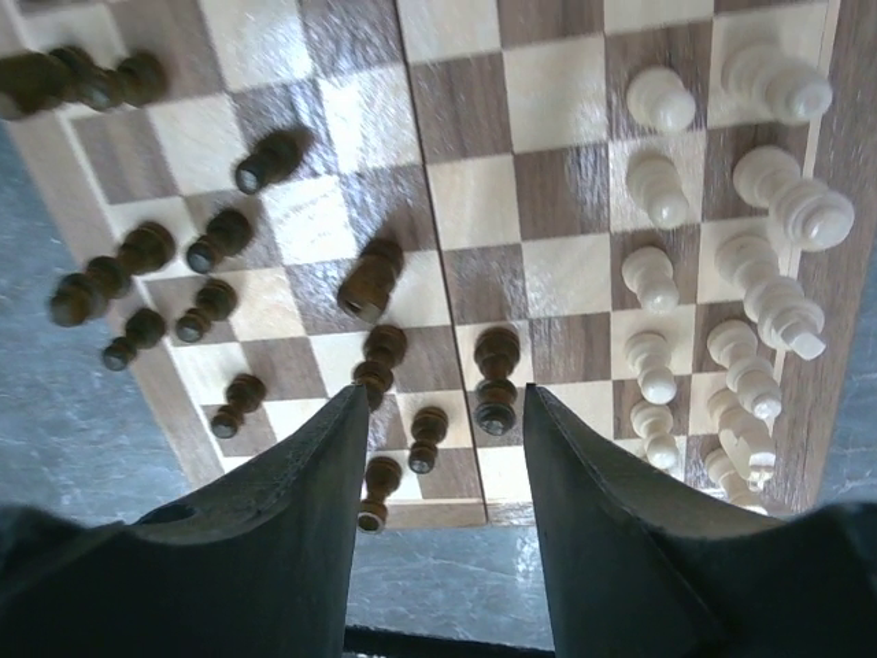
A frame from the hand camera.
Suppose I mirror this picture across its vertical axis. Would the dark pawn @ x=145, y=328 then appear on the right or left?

Right.

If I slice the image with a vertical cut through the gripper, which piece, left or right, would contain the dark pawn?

Left.

